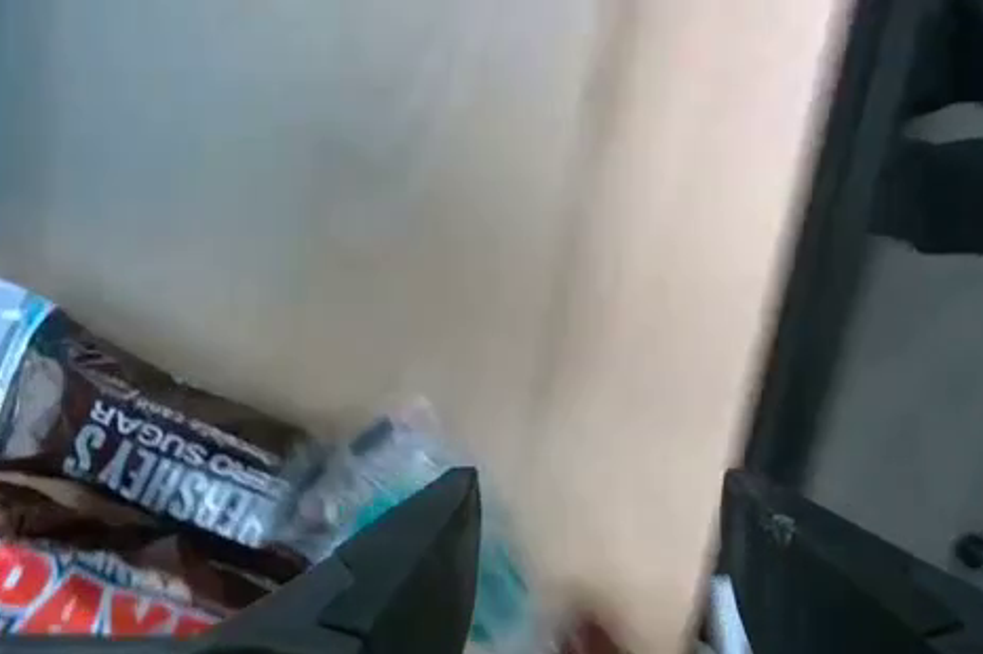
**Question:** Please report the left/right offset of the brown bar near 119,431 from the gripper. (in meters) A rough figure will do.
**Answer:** Left 0.08 m.

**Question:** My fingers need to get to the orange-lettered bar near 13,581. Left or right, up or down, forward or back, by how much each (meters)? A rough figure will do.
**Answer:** Left 0.09 m, down 0.01 m and back 0.01 m.

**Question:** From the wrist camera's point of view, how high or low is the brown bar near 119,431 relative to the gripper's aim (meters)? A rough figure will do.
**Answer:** Up 0.01 m.

